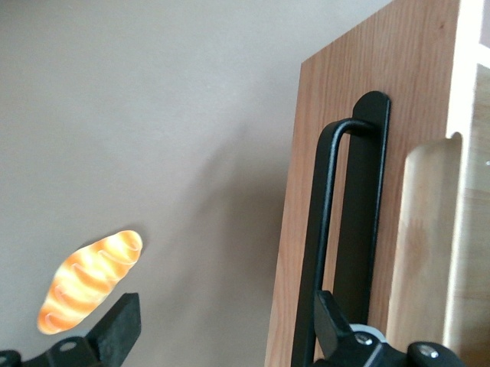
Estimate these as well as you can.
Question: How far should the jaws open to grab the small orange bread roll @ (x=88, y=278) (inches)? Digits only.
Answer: 2.6

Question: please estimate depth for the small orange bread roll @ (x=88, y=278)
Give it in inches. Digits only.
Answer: 13.6

